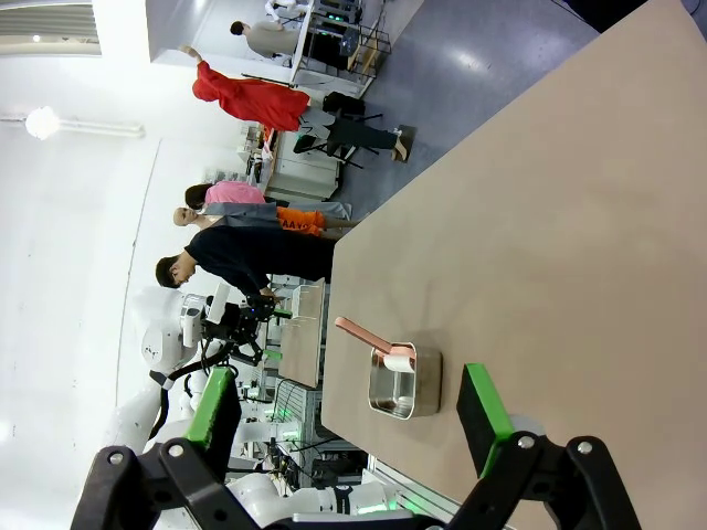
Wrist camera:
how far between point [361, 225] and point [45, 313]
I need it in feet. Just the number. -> 14.2
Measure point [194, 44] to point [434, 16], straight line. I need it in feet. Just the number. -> 8.5
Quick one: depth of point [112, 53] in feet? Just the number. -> 10.0
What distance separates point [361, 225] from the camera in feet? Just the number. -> 3.6
